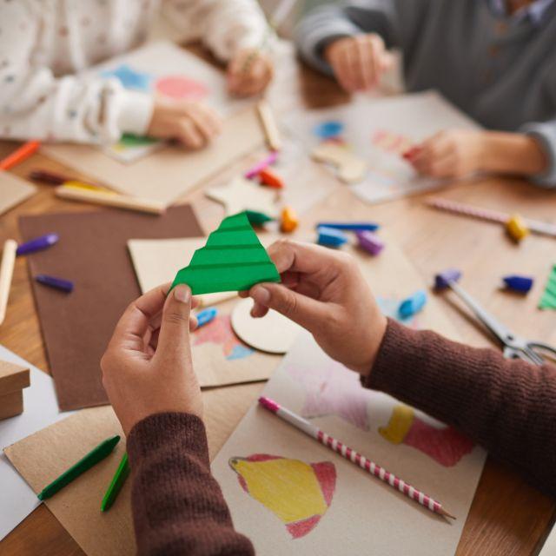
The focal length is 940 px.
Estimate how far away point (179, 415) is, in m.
0.69
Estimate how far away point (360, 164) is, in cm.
106.3
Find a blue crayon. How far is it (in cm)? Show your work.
Pixel: (351, 226)
Edges: (316, 225), (380, 227)
Apparent span = √((380 - 316)² + (227 - 225)²) = 64 px
True span ≈ 6.5 cm
Depth = focal length × true span / apparent span = 940 × 6.5 / 64 = 95.5 cm
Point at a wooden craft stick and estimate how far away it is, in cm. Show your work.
Pixel: (110, 200)
Edges: (55, 190), (165, 208)
Apparent span = √((165 - 55)² + (208 - 190)²) = 111 px
True span ≈ 11.0 cm
Depth = focal length × true span / apparent span = 940 × 11.0 / 111 = 93.2 cm
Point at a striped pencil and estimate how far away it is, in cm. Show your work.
Pixel: (353, 457)
Edges: (259, 398), (453, 518)
Apparent span = √((453 - 259)² + (518 - 398)²) = 228 px
True span ≈ 18.3 cm
Depth = focal length × true span / apparent span = 940 × 18.3 / 228 = 75.4 cm
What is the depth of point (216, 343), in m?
0.82
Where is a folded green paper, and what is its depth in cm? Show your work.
Pixel: (228, 261)
Edges: (172, 287), (261, 245)
Apparent span = √((261 - 172)² + (287 - 245)²) = 98 px
True span ≈ 7.5 cm
Depth = focal length × true span / apparent span = 940 × 7.5 / 98 = 71.9 cm
